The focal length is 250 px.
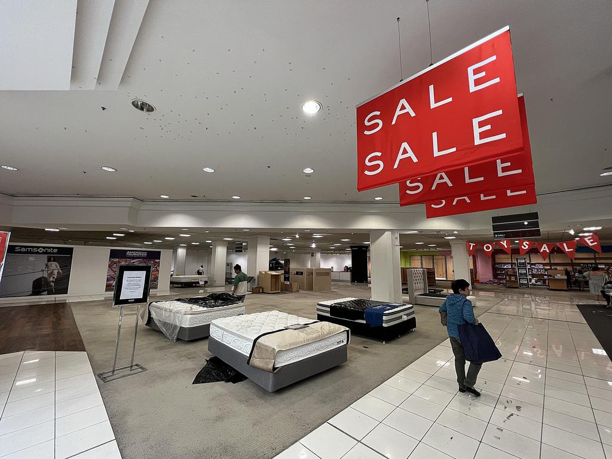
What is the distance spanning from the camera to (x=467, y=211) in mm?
3338

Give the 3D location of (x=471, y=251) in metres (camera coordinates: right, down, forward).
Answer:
(7.59, 1.03, 11.34)

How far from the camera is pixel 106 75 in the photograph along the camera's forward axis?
244cm

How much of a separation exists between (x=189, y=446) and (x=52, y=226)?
31.0 feet

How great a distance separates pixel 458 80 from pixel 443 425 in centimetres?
287

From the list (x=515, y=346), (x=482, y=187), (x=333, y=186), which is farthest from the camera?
(x=333, y=186)

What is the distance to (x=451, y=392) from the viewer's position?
2.91 meters

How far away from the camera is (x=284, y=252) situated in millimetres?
24734

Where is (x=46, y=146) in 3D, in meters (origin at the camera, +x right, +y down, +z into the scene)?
(-4.39, -1.40, 4.19)

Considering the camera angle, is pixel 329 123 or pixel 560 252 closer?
pixel 329 123

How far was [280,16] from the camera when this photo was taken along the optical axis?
1938mm

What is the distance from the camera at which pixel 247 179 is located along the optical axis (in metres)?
5.88

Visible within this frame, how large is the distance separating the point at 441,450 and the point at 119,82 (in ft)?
14.8

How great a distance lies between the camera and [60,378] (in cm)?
318

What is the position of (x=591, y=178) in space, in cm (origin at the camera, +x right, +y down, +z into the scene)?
(635, -112, 550)

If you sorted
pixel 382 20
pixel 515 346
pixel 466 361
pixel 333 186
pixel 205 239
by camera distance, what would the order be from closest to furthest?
pixel 382 20
pixel 466 361
pixel 515 346
pixel 333 186
pixel 205 239

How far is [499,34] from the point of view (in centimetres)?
142

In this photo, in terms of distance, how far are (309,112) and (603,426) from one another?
442 centimetres

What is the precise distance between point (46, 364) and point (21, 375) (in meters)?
0.38

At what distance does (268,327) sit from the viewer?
3633 millimetres

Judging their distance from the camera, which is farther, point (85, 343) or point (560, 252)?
point (560, 252)

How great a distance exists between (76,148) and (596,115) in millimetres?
7745

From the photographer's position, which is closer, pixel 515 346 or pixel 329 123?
pixel 329 123
